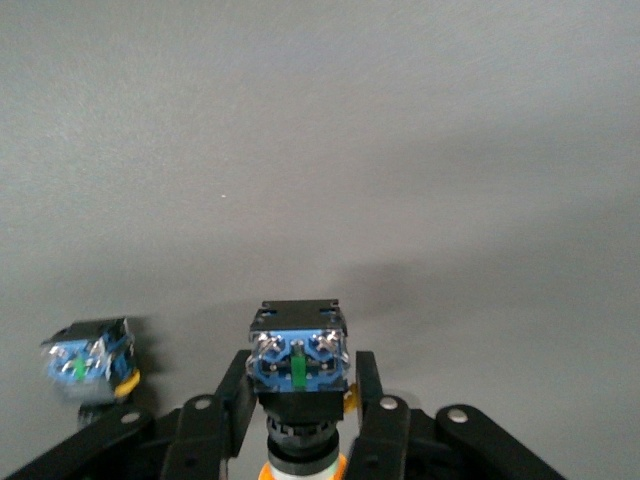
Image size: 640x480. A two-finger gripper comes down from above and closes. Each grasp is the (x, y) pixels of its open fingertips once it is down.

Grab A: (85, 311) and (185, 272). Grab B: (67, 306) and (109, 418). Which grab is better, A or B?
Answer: B

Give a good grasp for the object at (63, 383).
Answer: [[53, 394], [141, 304]]

